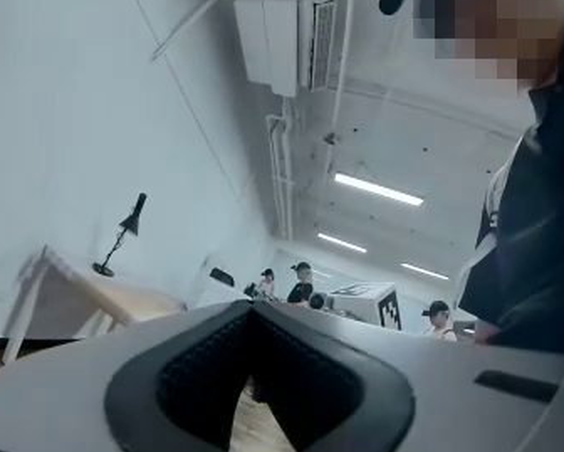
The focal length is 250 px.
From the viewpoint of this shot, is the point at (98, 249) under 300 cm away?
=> Yes.
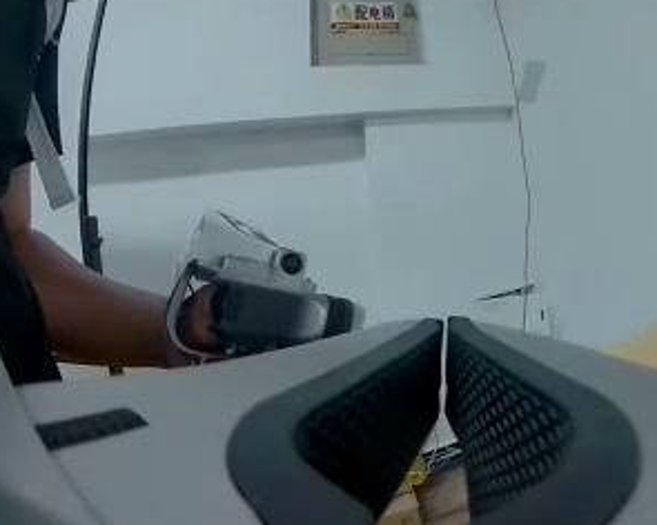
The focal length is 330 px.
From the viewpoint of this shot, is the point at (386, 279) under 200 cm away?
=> Yes.
